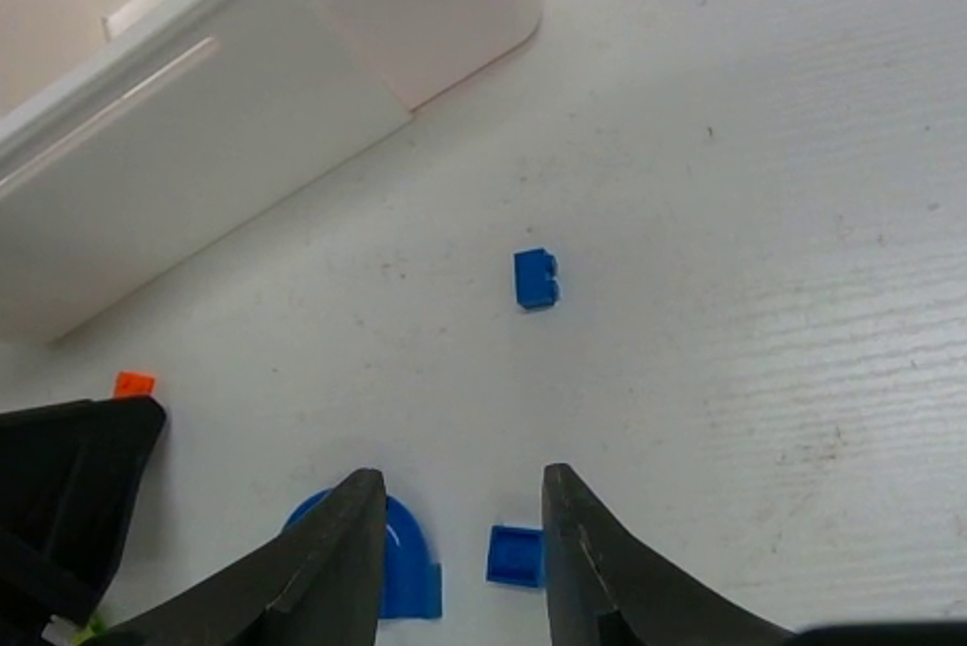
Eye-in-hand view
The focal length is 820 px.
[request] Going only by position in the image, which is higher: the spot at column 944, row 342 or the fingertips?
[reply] The spot at column 944, row 342
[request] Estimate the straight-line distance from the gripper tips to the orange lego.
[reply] About 19.8 centimetres
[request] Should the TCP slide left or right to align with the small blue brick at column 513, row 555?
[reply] Right
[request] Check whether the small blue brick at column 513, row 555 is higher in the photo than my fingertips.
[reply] No
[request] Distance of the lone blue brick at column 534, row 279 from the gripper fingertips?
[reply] About 10.8 centimetres
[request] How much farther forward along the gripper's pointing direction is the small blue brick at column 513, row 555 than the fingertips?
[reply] About 2.8 centimetres
